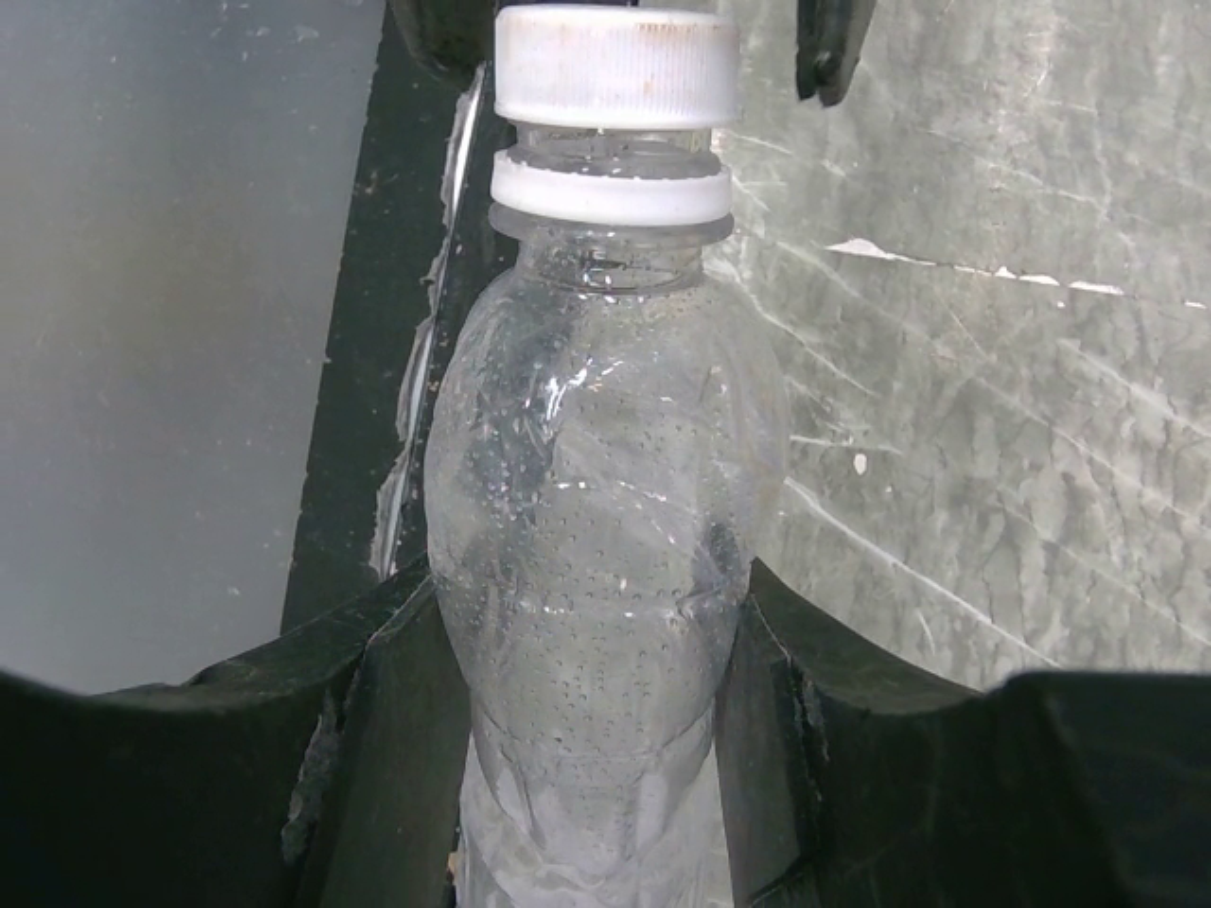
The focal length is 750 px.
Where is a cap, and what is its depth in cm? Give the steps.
Location: (595, 67)
Opposite edges: (496, 63), (736, 73)
Size in the image = √((736 - 496)² + (73 - 63)²) = 240 px
Real size ≈ 2.8 cm
Depth = focal length × real size / size in the image = 750 × 2.8 / 240 = 8.8 cm
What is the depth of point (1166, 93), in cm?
27.5
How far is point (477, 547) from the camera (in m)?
0.097
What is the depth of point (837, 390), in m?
0.306
